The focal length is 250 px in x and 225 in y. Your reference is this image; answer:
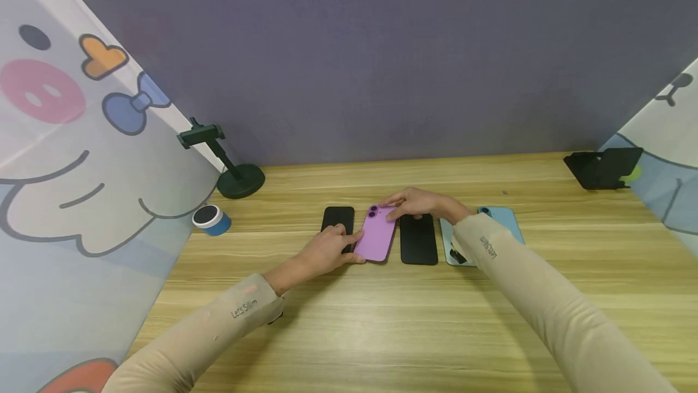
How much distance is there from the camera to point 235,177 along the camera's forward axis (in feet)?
2.18

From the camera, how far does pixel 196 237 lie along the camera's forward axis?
0.57 meters

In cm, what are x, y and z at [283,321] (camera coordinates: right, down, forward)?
(-12.2, 24.9, 44.2)

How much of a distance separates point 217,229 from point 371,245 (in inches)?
14.12

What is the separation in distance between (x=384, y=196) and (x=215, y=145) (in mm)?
417

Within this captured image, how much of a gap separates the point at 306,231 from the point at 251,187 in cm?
23.0

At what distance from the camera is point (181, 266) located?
533 mm

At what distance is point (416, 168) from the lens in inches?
24.93

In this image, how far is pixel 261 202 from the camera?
0.63 metres

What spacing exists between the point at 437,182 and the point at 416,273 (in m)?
0.26

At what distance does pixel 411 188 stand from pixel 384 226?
105mm

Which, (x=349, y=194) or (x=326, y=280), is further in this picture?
(x=349, y=194)

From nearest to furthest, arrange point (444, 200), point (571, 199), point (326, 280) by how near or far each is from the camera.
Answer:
point (444, 200) < point (326, 280) < point (571, 199)

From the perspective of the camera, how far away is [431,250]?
0.49 metres

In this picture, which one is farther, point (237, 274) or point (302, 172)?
point (302, 172)

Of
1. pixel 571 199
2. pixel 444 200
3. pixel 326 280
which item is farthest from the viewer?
pixel 571 199

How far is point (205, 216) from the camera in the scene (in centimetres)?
54.1

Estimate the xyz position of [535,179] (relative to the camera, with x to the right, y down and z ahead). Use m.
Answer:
(0.430, -0.044, 0.575)

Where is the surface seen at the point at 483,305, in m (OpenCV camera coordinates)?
(0.226, 0.207, 0.421)

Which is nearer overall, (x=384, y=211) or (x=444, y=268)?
(x=444, y=268)

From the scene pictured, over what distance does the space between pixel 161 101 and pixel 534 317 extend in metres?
0.75

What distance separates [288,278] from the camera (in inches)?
15.12

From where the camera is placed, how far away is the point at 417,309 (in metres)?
0.43
